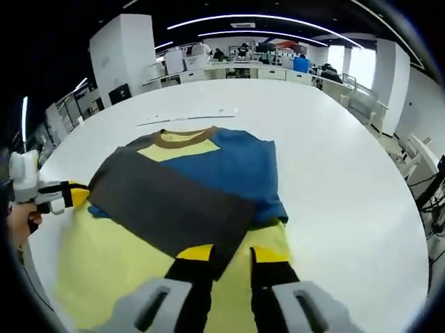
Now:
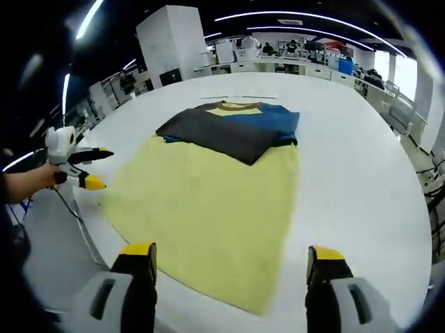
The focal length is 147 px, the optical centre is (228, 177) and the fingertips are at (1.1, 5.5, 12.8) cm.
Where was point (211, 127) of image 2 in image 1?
[140, 191]
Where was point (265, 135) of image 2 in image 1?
[235, 209]
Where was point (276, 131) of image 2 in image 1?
[252, 198]
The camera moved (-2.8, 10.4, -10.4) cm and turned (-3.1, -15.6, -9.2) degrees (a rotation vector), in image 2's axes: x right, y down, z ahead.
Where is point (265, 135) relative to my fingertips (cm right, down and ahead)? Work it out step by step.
Match in image 1: (235, 209)
Lens distortion: small
Corrected for the turn = (235, 209) rotated by (3.1, 15.6, 9.2) degrees = (271, 206)
Disparity in y = 206 - 135 = 71 px
Pixels from centre = 206 - 177 = 29 px
Depth = (focal length * move down - pixels from centre * move ahead) / disparity = (147 * 10.4 - 29 * (-10.4)) / 71 = (1528.8 - (-301.6)) / 71 = 1830.4 / 71 = 25.8 cm
Right of the camera ~ 6.7 cm
Down from the camera ~ -7.8 cm
From the fingertips = (right, down, depth) - fingertips = (6.7, -7.8, 25.8) - (1.1, 5.5, 12.8) = (5.6, -13.3, 13.0) cm
Between the fingers? no
